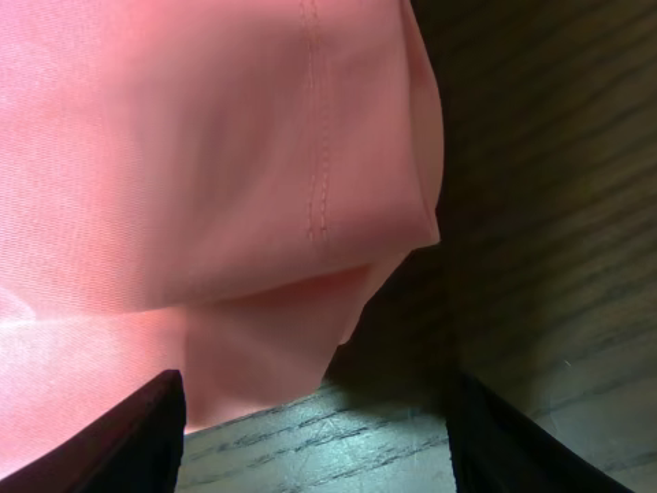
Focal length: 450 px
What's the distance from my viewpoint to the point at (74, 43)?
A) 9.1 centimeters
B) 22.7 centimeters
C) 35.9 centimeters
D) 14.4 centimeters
A
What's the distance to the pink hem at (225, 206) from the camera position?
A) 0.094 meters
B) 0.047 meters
A
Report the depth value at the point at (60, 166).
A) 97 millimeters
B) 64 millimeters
A
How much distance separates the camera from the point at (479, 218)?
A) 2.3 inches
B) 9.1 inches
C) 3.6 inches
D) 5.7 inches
C
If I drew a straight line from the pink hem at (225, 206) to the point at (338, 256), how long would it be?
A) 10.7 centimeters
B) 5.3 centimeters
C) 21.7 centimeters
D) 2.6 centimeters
D
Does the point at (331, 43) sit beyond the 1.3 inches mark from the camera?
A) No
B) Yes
B
